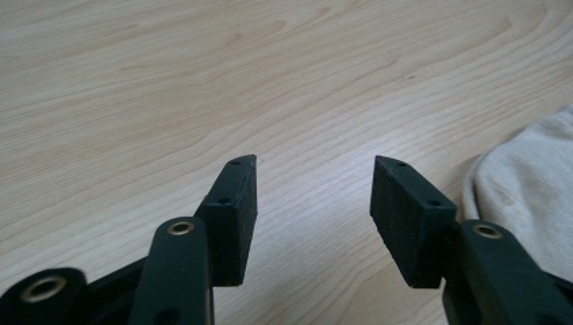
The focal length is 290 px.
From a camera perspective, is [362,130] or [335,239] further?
[362,130]

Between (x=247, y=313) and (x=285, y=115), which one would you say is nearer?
(x=247, y=313)

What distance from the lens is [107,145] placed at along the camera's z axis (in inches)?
7.18

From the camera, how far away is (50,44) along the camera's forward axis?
0.24 metres

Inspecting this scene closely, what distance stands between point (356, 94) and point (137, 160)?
0.15 m

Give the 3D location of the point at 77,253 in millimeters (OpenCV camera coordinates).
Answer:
(-104, 45, 144)

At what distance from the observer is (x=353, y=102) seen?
0.20 m

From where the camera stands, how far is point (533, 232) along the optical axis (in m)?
0.15

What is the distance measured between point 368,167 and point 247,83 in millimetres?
107

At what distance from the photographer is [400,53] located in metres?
0.24

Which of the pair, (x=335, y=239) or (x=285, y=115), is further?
(x=285, y=115)

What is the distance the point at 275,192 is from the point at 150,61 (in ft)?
0.51

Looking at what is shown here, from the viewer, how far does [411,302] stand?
0.13 metres

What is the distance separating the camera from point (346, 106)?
0.664 feet

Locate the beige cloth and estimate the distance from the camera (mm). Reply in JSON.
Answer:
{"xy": [527, 197], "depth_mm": 163}

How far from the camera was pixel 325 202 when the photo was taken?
0.16 metres

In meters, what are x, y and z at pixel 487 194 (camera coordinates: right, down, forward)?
(0.113, 0.018, 0.164)

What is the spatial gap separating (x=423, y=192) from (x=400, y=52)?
7.72 inches
